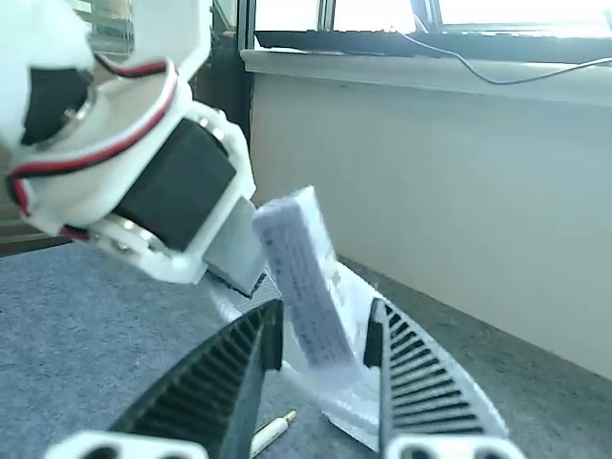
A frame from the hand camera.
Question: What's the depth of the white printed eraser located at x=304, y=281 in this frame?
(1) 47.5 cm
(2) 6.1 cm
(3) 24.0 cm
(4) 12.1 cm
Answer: 4

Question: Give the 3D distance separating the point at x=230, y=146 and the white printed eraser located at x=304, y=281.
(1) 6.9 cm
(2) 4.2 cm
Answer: 2

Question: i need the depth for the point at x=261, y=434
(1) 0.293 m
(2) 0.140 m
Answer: 1

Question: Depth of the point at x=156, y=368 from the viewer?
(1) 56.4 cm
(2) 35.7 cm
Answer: 2

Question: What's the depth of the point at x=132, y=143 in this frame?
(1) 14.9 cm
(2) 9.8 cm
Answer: 2

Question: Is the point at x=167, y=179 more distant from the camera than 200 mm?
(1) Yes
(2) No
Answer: 2

